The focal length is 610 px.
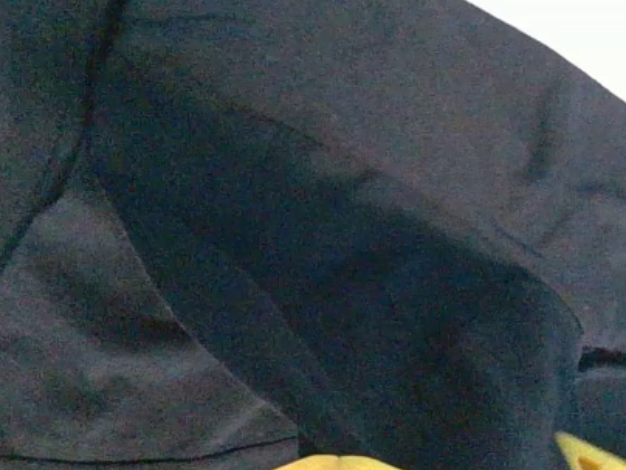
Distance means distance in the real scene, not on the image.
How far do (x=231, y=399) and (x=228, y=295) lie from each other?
3.9cm

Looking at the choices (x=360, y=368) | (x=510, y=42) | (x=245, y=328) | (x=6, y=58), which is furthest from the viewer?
(x=510, y=42)

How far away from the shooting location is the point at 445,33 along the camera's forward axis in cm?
26.0

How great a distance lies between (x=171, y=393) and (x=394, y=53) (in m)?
0.158

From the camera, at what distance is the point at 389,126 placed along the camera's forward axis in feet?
0.810

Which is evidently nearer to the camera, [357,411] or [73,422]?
[73,422]

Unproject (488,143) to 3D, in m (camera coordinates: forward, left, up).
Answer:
(0.273, -0.080, 0.041)

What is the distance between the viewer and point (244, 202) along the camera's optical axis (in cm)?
22.8

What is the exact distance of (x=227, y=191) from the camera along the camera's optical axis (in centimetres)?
22.5

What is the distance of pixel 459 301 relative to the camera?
10.50 inches

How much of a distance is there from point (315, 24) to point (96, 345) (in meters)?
0.141

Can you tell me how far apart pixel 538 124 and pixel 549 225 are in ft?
0.162

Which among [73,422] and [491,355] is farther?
[491,355]

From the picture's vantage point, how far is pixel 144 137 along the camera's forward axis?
20.9 centimetres

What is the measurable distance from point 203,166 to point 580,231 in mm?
198

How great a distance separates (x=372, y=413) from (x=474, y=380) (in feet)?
0.146

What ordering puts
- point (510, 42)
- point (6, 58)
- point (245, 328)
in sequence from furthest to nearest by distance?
point (510, 42)
point (245, 328)
point (6, 58)

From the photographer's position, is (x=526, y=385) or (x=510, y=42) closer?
(x=526, y=385)

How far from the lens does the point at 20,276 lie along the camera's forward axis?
192mm

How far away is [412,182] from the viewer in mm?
253

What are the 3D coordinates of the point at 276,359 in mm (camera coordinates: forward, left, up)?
(226, 14, -47)

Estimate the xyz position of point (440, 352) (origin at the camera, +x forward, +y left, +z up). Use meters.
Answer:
(0.255, -0.055, -0.051)

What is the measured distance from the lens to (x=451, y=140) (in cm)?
26.3
